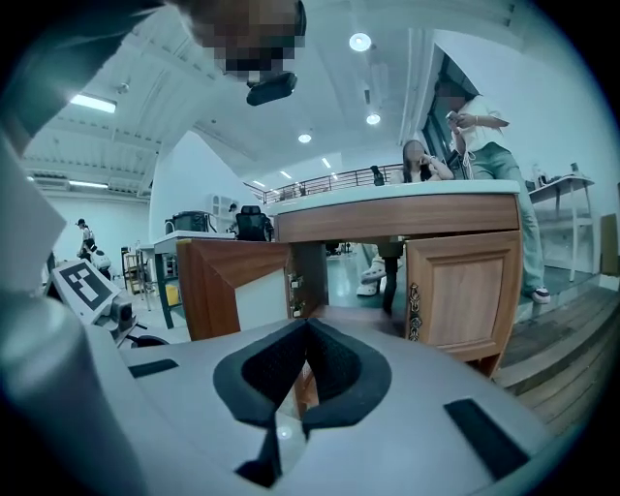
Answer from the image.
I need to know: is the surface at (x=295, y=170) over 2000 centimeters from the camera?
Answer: No.
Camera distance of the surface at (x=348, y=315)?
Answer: Estimated at 45.8 centimeters.
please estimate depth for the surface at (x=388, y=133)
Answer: I'd estimate 477.4 centimeters.
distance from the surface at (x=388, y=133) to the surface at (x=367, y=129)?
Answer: Just about 93.9 centimeters.
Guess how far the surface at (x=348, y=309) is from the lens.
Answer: Looks like 50.3 centimeters.
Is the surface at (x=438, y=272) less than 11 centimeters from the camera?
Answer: No.
